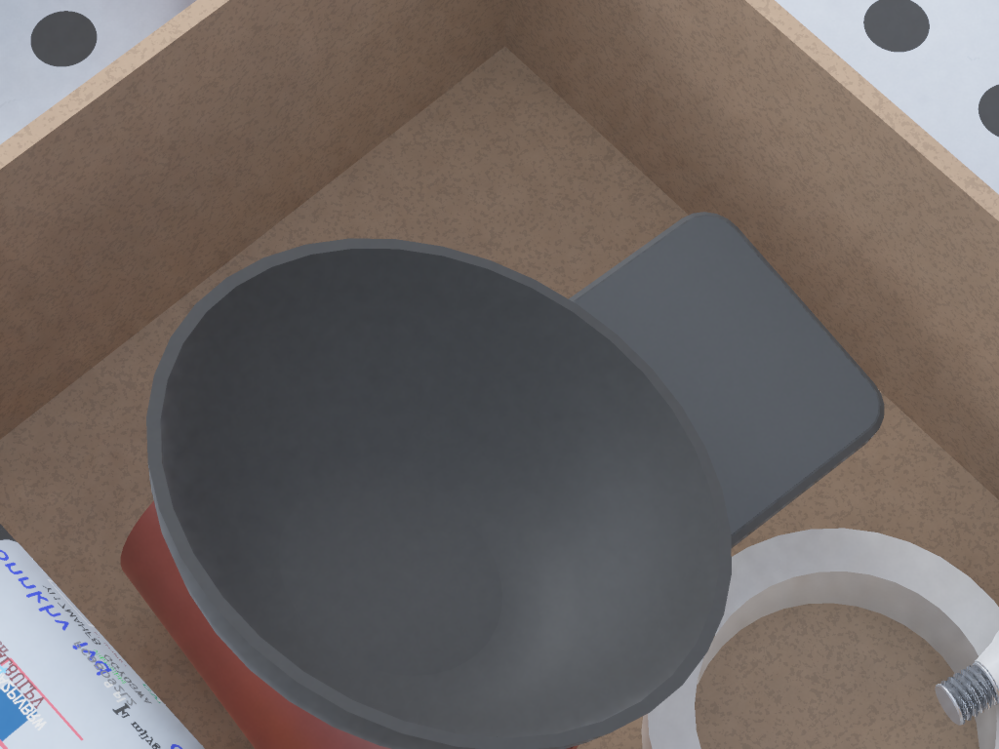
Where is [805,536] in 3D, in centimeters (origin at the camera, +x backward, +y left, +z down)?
(-63.6, -7.9, 4.2)

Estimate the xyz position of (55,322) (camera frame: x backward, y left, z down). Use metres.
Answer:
(-0.648, 0.118, -0.014)

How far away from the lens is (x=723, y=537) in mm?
546

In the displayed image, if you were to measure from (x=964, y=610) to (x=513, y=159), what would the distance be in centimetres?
18.8

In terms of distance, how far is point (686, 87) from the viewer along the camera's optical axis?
0.65 meters

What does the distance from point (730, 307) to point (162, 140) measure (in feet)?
0.49

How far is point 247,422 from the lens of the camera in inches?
21.87

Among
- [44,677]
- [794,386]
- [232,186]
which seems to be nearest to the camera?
[44,677]

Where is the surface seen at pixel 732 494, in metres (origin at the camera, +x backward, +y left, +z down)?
(-0.590, -0.056, 0.029)

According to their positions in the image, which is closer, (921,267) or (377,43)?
(921,267)

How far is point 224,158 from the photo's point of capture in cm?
65.1

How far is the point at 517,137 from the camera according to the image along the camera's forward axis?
715 mm

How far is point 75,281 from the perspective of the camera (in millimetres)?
640

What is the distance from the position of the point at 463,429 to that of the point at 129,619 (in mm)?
125

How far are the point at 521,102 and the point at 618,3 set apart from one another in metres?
0.07

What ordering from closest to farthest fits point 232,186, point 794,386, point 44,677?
1. point 44,677
2. point 794,386
3. point 232,186

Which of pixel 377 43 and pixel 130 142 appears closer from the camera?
pixel 130 142

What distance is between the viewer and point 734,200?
2.212 feet

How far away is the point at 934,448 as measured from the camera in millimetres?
673

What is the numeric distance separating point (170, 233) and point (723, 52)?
0.16 m

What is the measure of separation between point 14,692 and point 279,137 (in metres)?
0.21

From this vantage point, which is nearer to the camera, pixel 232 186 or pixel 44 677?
pixel 44 677

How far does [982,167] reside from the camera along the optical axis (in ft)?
2.35
